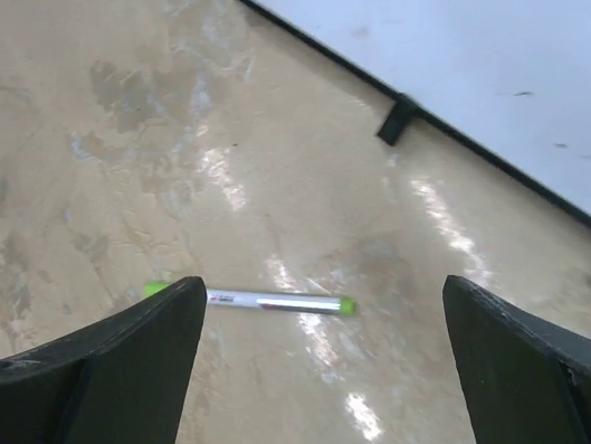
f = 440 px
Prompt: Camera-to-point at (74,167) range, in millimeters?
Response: about 331 millimetres

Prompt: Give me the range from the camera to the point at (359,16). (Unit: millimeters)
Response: about 241 millimetres

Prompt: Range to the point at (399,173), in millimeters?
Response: about 271 millimetres

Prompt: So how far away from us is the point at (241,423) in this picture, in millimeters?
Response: about 290 millimetres

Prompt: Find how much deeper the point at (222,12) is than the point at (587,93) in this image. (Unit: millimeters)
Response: about 110 millimetres

